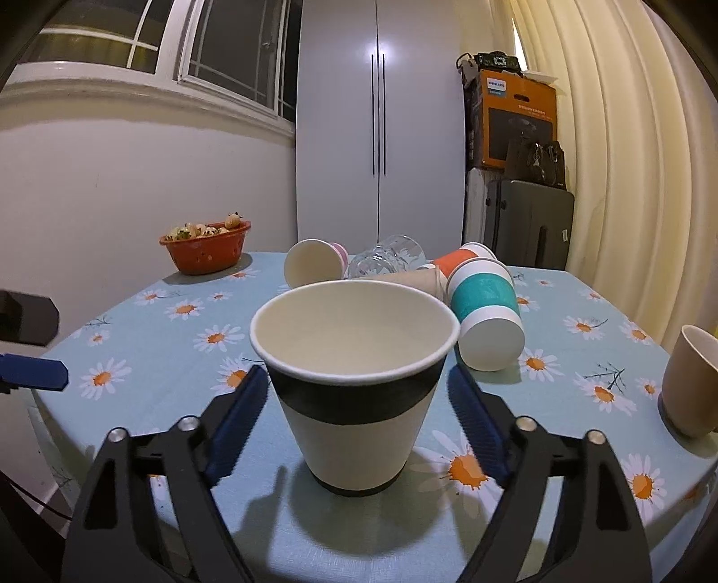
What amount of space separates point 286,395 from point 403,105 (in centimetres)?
168.4

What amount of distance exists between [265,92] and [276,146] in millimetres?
344

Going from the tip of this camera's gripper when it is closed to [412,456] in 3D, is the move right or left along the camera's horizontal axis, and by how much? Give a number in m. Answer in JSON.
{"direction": "right", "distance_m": 0.031}

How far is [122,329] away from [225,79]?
1.158 meters

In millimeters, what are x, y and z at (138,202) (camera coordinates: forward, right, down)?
(554, -601, -266)

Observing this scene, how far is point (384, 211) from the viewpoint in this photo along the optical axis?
1560 mm

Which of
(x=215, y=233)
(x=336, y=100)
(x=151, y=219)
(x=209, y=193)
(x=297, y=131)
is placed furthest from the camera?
(x=297, y=131)

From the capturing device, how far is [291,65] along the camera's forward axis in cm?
125.9

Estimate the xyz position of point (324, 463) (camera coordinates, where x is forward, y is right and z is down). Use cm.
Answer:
(9.9, -1.3, 6.8)

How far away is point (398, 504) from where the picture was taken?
0.350 feet

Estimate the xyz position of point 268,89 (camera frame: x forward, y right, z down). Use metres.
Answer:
(1.142, -0.482, -1.153)

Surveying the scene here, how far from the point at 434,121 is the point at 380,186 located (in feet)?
1.696

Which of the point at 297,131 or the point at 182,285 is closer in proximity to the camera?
the point at 182,285

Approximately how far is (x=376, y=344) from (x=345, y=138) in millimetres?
1614

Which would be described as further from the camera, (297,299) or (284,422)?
(284,422)

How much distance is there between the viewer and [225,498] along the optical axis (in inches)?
4.03

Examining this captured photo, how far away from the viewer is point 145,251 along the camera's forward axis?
61.0 cm

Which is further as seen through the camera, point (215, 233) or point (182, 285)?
point (215, 233)

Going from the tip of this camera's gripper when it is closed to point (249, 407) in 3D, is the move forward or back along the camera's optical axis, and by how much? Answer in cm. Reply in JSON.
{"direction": "back", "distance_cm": 4.2}

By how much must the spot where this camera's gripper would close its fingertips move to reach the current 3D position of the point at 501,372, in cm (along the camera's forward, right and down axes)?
(7.1, 12.0, 2.5)

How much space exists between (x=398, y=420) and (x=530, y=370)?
0.178 m

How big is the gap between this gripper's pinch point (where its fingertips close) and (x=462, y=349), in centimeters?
10.7

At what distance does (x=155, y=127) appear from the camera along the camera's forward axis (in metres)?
0.529

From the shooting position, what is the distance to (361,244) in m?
1.661

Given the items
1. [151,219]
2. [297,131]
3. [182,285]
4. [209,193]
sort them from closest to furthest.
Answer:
1. [182,285]
2. [151,219]
3. [209,193]
4. [297,131]

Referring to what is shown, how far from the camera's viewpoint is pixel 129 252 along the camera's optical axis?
1.813ft

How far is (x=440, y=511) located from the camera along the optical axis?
10.0cm
